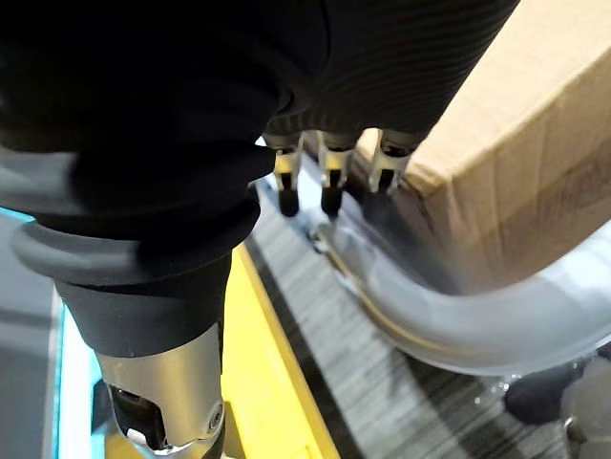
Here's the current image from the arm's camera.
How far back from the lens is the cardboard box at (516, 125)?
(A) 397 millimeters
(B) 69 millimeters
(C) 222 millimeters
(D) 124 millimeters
D
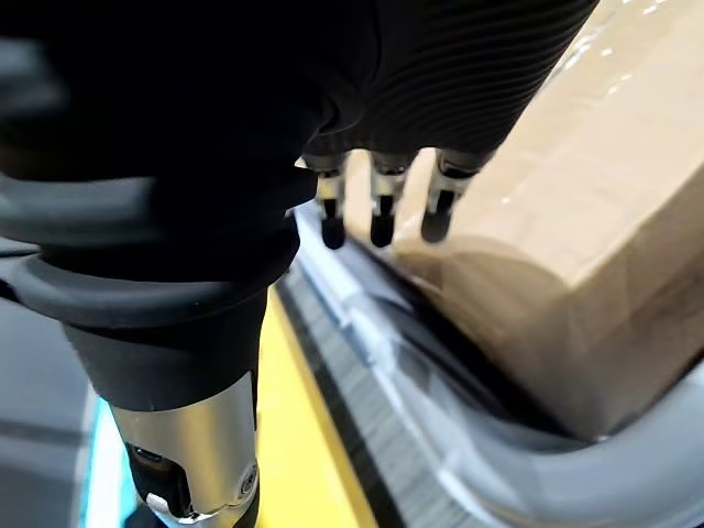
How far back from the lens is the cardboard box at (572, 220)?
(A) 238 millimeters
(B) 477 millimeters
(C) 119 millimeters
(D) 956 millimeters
C
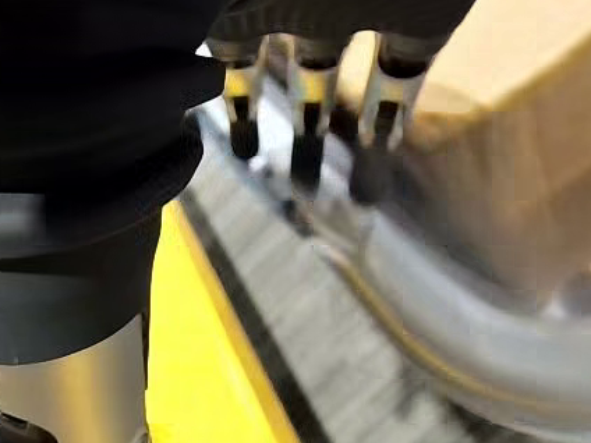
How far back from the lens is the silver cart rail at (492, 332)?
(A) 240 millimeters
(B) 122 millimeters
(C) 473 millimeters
B
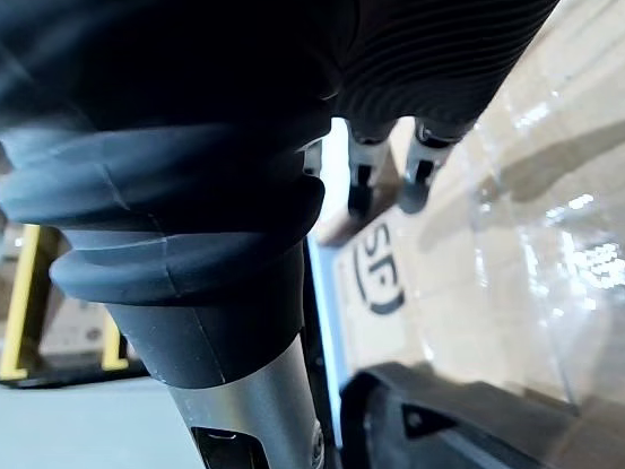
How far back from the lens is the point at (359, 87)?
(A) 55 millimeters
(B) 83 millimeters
B
